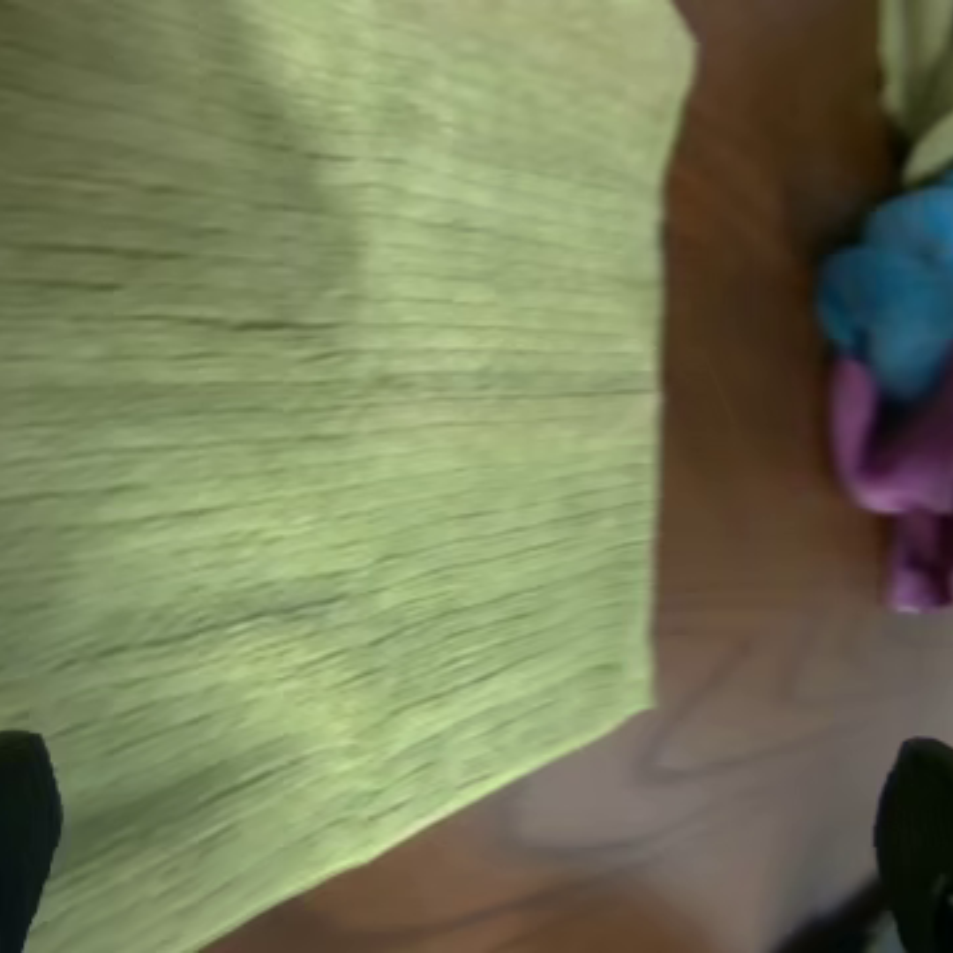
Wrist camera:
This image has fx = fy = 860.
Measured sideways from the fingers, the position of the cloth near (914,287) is 24 centimetres right.
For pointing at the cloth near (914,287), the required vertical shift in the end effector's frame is down.
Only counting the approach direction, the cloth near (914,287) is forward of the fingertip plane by 37 centimetres.
